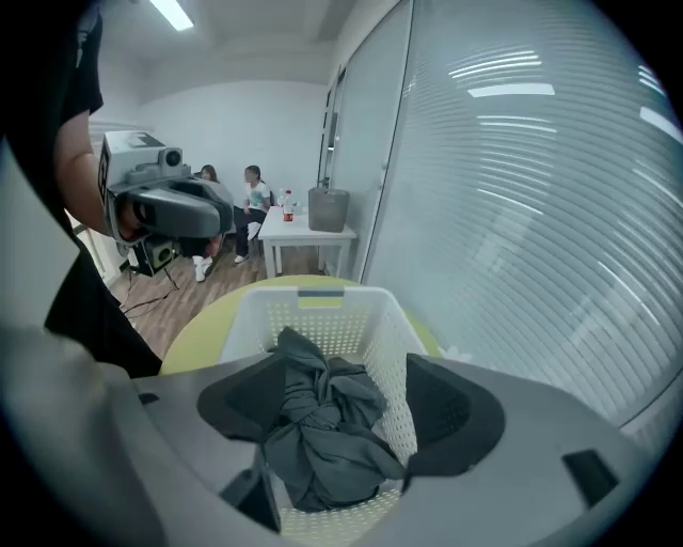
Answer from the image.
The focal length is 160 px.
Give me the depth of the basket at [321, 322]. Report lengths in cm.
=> 31.2 cm
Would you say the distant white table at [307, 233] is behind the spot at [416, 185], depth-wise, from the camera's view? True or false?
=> True
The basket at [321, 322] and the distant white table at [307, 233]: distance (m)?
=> 0.723 m
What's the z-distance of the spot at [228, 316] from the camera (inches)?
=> 16.7 in
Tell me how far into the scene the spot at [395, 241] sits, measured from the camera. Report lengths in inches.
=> 27.8 in
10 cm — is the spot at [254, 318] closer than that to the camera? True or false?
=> False
